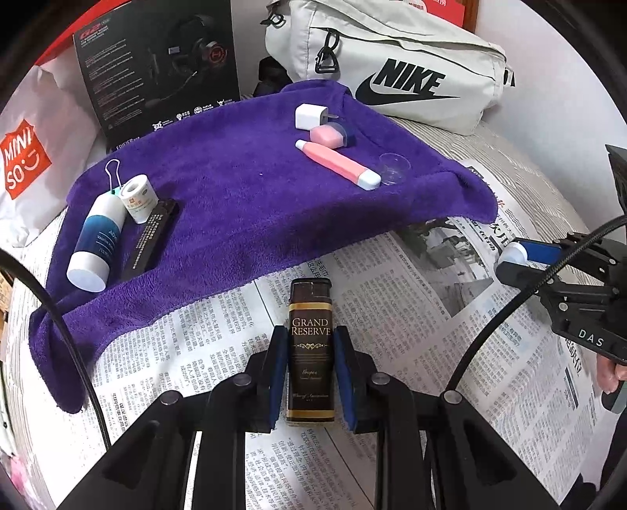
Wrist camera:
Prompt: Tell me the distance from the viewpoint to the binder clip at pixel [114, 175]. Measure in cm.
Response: That's 18.4 cm.

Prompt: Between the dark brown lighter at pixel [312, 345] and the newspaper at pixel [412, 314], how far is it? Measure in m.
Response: They're about 0.063 m apart.

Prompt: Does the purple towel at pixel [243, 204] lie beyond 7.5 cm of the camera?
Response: Yes.

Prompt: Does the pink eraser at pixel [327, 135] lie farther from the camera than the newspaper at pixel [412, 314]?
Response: Yes.

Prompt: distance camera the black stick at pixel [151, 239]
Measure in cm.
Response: That's 14.2 cm.

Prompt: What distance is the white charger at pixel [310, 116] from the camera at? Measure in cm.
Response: Maybe 21.2 cm.

